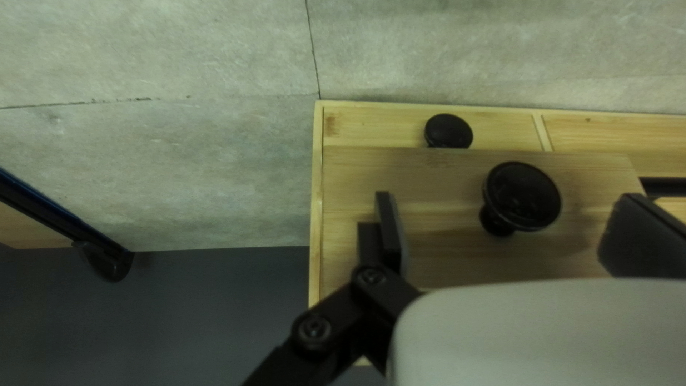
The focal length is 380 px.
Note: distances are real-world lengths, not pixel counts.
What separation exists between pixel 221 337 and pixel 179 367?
6.7 cm

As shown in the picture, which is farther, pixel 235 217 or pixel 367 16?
pixel 235 217

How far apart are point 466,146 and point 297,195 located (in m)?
0.218

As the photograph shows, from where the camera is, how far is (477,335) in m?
0.071

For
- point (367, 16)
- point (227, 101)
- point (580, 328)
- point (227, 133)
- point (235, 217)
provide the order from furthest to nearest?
point (235, 217)
point (227, 133)
point (227, 101)
point (367, 16)
point (580, 328)

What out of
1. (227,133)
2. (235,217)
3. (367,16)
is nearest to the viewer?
(367,16)

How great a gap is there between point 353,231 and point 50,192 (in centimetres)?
37.2

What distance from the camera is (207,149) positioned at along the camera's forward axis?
33.3cm

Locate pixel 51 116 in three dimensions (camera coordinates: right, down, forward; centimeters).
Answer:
(-22.2, -5.9, 29.1)

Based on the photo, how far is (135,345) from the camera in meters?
0.536

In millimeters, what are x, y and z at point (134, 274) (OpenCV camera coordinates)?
(-311, 120, 569)

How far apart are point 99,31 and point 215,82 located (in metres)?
0.070

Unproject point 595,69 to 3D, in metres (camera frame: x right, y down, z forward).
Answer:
(0.171, -0.085, 0.259)

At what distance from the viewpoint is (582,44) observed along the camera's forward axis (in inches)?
9.47

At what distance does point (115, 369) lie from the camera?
52.7 cm

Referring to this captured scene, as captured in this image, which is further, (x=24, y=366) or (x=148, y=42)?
(x=24, y=366)

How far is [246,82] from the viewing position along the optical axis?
0.865 ft

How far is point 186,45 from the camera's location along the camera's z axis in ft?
0.776

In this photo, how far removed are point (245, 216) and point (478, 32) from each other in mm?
325

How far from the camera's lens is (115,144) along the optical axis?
12.84 inches

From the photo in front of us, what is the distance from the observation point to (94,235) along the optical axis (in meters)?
0.479

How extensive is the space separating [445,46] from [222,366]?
490 millimetres

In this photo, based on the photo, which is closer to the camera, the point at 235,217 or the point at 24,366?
the point at 235,217
